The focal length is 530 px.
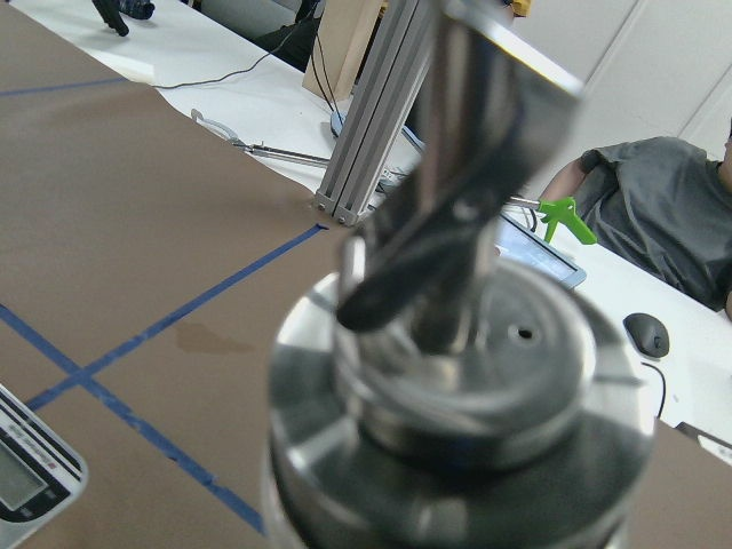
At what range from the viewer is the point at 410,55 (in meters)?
0.561

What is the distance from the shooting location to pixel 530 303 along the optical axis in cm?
14.5

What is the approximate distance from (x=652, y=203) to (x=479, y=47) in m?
1.457

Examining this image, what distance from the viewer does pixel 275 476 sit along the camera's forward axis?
0.445 ft

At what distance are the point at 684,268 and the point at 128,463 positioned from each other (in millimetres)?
1329

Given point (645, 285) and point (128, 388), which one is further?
point (645, 285)

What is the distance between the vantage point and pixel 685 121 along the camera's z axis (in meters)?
2.088

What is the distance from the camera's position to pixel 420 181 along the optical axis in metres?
0.119

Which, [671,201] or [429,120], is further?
[671,201]

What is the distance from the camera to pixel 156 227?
555mm

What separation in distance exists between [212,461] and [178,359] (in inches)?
3.78

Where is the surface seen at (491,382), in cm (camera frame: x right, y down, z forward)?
(3.0, 2.6, 12.7)

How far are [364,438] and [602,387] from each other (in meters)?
0.061

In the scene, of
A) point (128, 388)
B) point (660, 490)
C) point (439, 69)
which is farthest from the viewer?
point (660, 490)

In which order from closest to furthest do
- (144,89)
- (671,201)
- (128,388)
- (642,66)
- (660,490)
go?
1. (128,388)
2. (660,490)
3. (144,89)
4. (671,201)
5. (642,66)

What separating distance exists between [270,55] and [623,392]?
1471mm

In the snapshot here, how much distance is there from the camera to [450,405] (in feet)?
0.402

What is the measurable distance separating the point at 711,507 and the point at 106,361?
1.954ft

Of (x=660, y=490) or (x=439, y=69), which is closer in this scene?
(x=439, y=69)

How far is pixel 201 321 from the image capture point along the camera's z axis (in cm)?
47.7

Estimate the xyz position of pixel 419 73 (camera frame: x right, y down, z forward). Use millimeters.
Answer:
(56, -215, 570)

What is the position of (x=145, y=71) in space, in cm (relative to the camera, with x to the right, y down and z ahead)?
(-44.5, -40.4, 106.1)

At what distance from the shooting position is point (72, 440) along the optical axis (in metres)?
0.354
